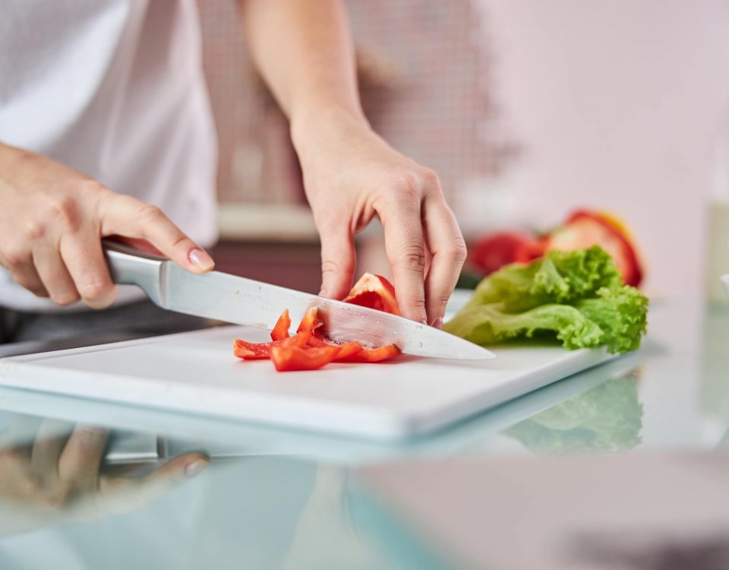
How far is it from the green lettuce leaf at (x=556, y=304) over to the chef's knife at (x=274, y=301)? Give it in inches. A rough figure will do. Use a full sentence. The distance from the green lettuce leaf at (x=556, y=304) to the chef's knife at (x=274, y=301) is 7 inches.
